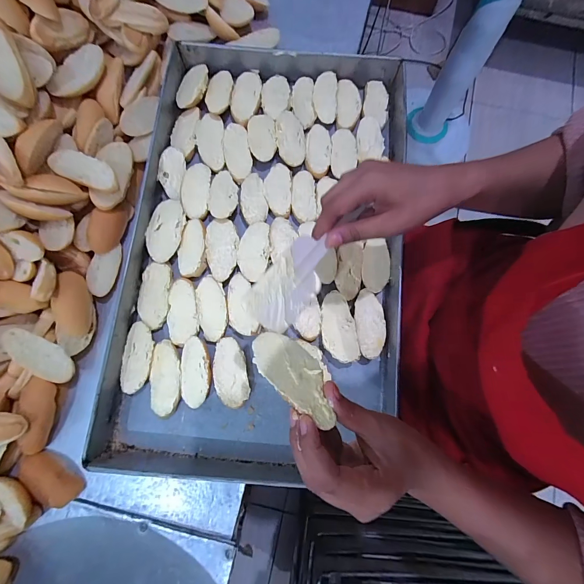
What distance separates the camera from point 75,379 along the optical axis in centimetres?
41.4

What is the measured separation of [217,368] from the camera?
15.90 inches

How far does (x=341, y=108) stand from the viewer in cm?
49.4

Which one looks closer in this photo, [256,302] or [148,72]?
[256,302]

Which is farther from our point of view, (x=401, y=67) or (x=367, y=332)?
(x=401, y=67)

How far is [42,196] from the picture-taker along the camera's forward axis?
39.2 cm

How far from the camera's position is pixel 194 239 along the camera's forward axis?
1.433 feet

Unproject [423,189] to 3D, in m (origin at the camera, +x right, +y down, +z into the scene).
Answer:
(0.115, -0.090, 0.269)

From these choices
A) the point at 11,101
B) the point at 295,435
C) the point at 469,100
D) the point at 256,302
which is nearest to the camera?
the point at 295,435

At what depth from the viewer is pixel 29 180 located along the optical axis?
0.383m

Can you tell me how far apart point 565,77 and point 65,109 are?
69.40 inches

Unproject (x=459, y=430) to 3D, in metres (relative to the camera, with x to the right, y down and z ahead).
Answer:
(0.225, 0.187, 0.412)

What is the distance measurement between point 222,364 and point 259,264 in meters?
0.146

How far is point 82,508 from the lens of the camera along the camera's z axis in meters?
0.379

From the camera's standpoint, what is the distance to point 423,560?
1.621ft

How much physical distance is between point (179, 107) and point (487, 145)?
136.4 cm

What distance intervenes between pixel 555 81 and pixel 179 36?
152.6 cm

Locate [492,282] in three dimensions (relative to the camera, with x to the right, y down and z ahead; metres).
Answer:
(0.259, -0.013, 0.396)

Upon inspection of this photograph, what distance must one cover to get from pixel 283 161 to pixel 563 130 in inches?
13.44

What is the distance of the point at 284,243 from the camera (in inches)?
17.31

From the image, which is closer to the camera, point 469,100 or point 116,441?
point 116,441

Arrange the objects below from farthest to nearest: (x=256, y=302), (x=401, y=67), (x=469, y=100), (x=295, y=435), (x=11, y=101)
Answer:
(x=469, y=100) → (x=401, y=67) → (x=11, y=101) → (x=256, y=302) → (x=295, y=435)

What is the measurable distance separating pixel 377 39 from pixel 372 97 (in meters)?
1.090
